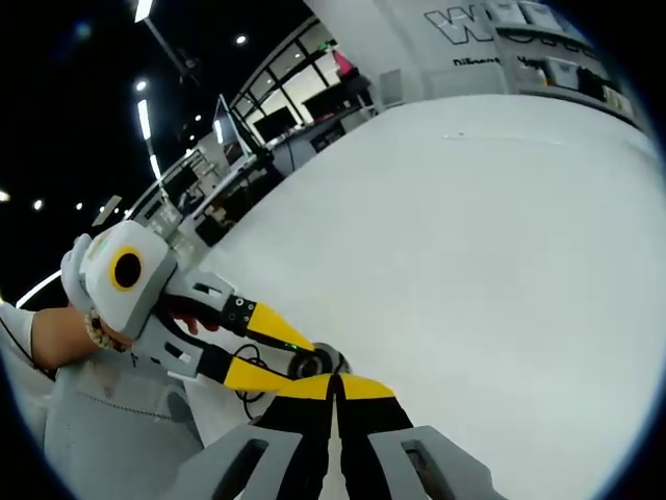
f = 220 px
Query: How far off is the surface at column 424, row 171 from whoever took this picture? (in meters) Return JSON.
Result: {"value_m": 0.274}
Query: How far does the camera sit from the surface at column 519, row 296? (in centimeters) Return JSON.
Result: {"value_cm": 10.9}
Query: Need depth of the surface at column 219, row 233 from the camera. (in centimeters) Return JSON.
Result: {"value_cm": 342.8}
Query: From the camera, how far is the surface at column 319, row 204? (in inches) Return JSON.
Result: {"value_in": 13.9}
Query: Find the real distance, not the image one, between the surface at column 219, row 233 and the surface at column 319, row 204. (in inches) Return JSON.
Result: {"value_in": 145.6}
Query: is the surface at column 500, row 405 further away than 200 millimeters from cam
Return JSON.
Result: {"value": false}
